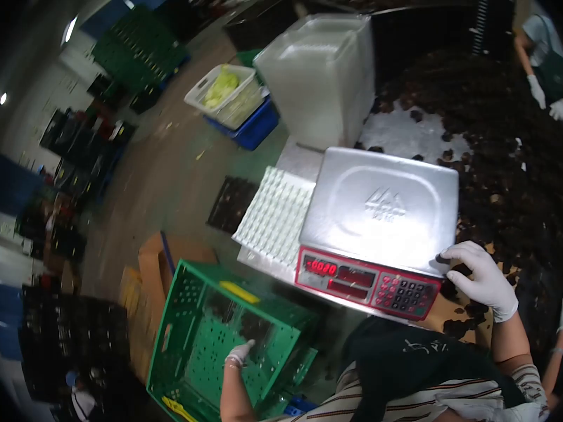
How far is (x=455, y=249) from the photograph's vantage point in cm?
23.9

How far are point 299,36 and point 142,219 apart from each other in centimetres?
198.0

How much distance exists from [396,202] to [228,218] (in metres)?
0.975

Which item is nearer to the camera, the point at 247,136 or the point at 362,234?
the point at 362,234

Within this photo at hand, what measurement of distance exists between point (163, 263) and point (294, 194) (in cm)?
97.5

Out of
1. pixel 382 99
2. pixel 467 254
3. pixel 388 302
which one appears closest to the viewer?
pixel 467 254

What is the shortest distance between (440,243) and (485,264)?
113 millimetres

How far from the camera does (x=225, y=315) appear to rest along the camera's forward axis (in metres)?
0.611

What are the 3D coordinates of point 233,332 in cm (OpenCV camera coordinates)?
(-16.0, 39.9, 61.8)

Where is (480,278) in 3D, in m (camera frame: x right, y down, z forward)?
(0.277, 0.093, 0.193)

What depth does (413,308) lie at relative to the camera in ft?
1.078

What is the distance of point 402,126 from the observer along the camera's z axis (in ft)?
1.618

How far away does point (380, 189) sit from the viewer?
0.371m

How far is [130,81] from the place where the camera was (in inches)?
77.66

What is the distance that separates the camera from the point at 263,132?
1456 mm

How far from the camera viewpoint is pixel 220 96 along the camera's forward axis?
1258 millimetres

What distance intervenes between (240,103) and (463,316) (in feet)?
4.909

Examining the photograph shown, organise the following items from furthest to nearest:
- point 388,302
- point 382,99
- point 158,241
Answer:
point 158,241 → point 382,99 → point 388,302

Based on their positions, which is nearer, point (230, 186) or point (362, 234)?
point (362, 234)

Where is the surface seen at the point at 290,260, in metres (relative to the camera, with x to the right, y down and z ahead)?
(0.020, 0.114, 0.495)

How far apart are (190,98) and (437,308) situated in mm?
1721

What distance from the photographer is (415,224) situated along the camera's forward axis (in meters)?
0.329

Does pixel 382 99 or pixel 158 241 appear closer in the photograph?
pixel 382 99
